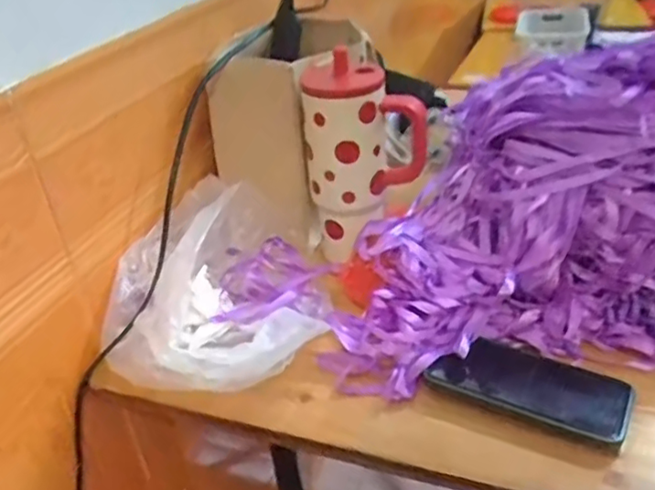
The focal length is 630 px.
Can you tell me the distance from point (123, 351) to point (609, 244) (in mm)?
465

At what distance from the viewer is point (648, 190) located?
22.37 inches

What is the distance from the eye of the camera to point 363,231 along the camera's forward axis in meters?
0.684

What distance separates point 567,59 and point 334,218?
1.046 feet

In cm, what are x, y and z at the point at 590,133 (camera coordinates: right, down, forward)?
(25.0, -10.6, 60.3)

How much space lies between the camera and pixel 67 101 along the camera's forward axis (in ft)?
1.831

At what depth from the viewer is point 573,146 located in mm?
606

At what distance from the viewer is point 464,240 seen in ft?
2.134

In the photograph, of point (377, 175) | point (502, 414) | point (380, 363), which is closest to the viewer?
point (502, 414)

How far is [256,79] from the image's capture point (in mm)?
673

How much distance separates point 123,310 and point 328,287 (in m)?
0.218

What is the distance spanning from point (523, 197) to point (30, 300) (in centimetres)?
45.8

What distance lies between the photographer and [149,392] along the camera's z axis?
1.889 feet

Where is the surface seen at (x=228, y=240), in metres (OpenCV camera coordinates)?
(-0.108, -0.004, 0.687)

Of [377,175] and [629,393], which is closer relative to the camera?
[629,393]

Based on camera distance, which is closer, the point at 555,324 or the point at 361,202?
the point at 555,324

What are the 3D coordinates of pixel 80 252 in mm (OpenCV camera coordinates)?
(-232, 7, 594)

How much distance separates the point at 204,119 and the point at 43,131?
225 millimetres

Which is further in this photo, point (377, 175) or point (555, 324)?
point (377, 175)

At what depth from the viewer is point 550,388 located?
1.786 feet

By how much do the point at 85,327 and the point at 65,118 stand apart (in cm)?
19.8

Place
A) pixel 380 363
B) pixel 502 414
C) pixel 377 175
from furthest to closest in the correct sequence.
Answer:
1. pixel 377 175
2. pixel 380 363
3. pixel 502 414

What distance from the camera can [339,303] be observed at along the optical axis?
2.318 feet
